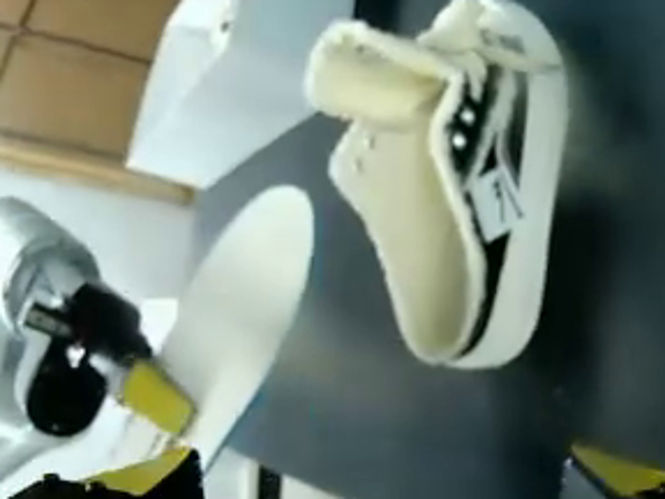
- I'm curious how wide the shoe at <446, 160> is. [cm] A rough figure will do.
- 13 cm
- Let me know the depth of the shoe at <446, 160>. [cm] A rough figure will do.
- 23 cm
